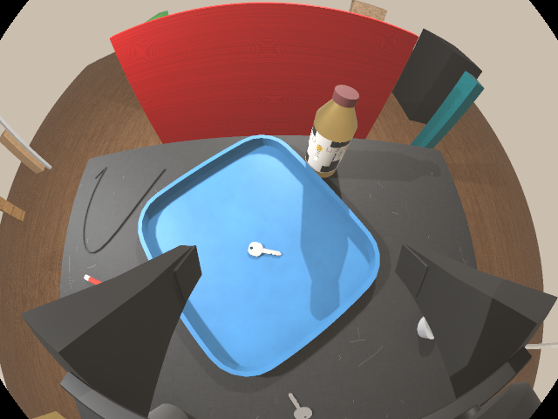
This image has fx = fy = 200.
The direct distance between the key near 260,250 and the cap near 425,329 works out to 28.6 cm.
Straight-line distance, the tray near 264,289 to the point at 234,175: 17.8 cm.
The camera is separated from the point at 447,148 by 167.6 cm.
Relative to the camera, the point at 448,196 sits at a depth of 33.3 cm.
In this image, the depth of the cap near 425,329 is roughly 21.6 cm.
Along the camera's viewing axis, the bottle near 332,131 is 22.9 cm out.
